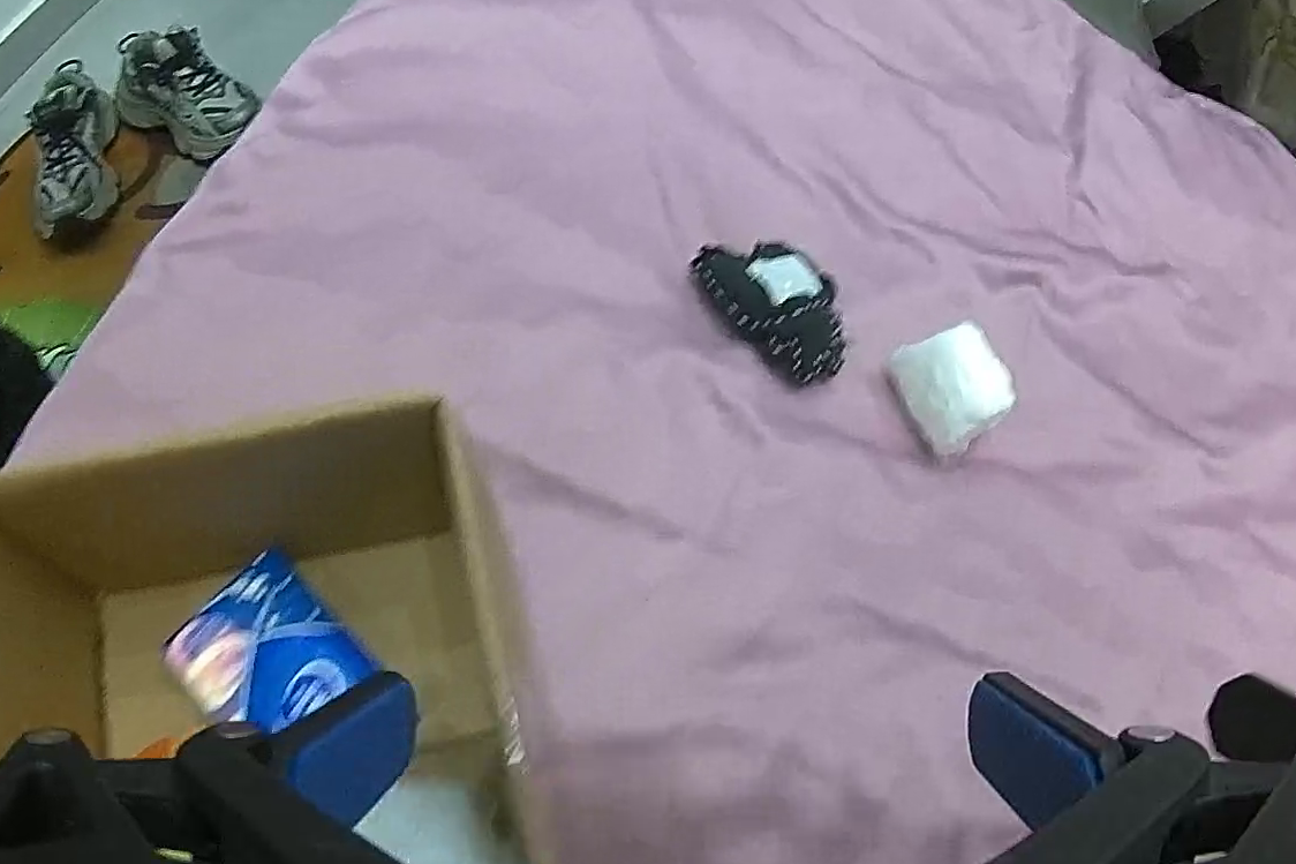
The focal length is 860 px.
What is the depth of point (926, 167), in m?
0.397
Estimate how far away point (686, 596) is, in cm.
29.5
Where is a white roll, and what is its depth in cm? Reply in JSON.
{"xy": [950, 388], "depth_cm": 31.9}
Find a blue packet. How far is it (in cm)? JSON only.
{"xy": [273, 647], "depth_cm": 23.6}
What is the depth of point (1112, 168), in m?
0.424
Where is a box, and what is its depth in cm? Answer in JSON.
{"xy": [475, 515], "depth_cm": 19.7}
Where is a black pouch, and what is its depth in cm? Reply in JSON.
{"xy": [769, 313], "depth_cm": 32.8}
